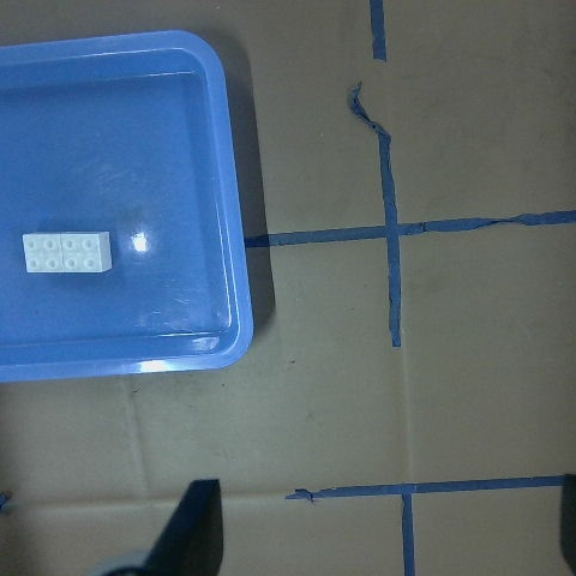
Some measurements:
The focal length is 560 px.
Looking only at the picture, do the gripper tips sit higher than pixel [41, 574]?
Yes.
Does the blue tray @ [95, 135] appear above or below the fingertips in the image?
In the image, the blue tray @ [95, 135] is above the fingertips.
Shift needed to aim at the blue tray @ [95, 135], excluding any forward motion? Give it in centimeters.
Approximately 22.0 centimetres left and 15.6 centimetres up.
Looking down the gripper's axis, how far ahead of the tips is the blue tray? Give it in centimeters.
About 31.1 centimetres, forward only.
